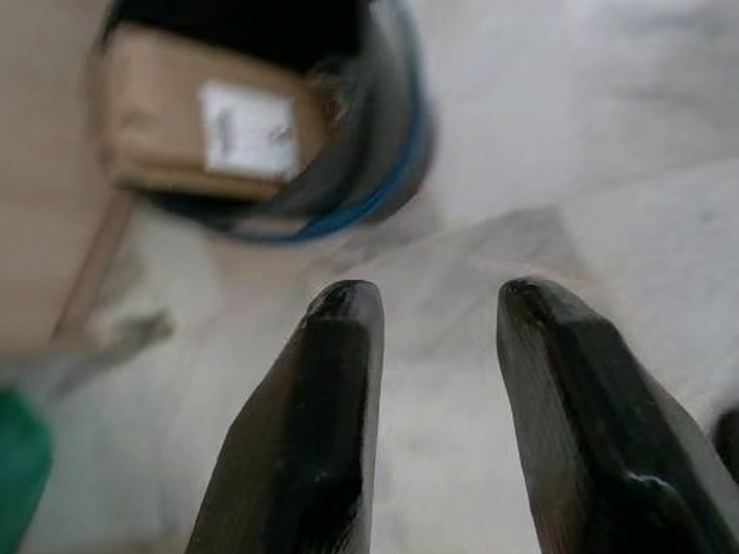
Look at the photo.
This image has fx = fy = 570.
- Please tell me whether the cardboard box located at [207, 118] or the surface at [477, 533] is farther from the camera.
- The surface at [477, 533]
- Looking at this photo, is the surface at [448, 508] or the surface at [122, 361] farther from where the picture was taken?
- The surface at [122, 361]
- Could you estimate how far the surface at [435, 280] is from the camera?
- Approx. 69.2 cm
